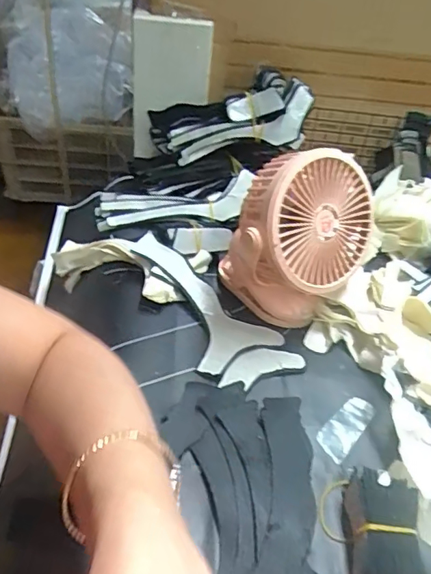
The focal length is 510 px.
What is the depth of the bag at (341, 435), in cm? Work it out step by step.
Edge pixels: (364, 400), (327, 454)
Actual span ~ 5.5 cm
Span in pixels = sqrt((364 - 327)**2 + (454 - 400)**2) = 65 px
Depth = focal length * actual span / span in pixels = 510 * 5.5 / 65 = 43.2 cm
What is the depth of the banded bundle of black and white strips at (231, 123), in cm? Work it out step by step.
Edge pixels: (149, 128), (314, 103)
Actual span ~ 21.7 cm
Span in pixels = sqrt((314 - 149)**2 + (128 - 103)**2) = 167 px
Depth = focal length * actual span / span in pixels = 510 * 21.7 / 167 = 66.3 cm
